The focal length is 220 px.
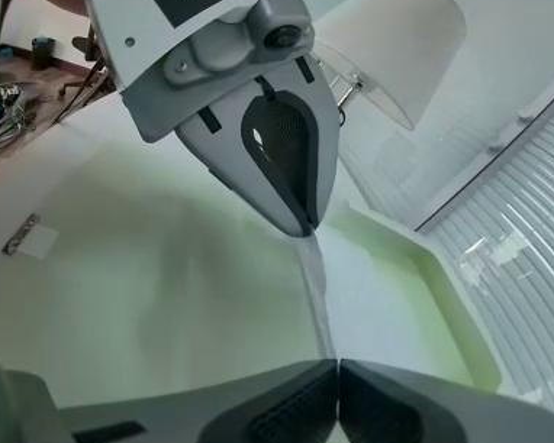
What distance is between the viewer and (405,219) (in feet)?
1.256

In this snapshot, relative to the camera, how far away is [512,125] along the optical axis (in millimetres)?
222

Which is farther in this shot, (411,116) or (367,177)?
(367,177)

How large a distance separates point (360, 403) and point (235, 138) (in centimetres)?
14.1

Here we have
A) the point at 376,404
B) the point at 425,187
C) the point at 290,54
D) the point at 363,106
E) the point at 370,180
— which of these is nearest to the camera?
the point at 376,404

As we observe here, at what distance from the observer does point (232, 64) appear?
4.01 inches

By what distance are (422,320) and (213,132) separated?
0.886 feet

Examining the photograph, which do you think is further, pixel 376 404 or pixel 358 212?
pixel 358 212

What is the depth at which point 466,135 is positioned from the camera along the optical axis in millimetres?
324

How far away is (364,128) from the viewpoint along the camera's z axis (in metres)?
0.625

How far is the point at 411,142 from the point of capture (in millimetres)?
446

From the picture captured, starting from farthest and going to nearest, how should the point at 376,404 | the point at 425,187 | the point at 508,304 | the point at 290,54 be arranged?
the point at 425,187
the point at 508,304
the point at 290,54
the point at 376,404

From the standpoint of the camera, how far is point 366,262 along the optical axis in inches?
9.46

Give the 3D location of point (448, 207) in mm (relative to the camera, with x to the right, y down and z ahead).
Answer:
(295, -34, 308)

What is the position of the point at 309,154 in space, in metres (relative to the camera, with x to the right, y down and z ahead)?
(0.019, -0.043, 0.138)

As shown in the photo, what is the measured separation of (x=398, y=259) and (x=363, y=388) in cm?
24.6

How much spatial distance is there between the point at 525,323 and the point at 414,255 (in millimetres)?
193

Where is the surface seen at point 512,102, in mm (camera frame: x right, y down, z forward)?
(419, -260, 247)

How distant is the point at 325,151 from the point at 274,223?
58 mm

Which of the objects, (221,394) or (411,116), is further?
(411,116)

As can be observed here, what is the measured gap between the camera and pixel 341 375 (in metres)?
0.085

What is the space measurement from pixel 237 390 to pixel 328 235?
0.203 m

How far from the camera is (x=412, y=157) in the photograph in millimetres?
427
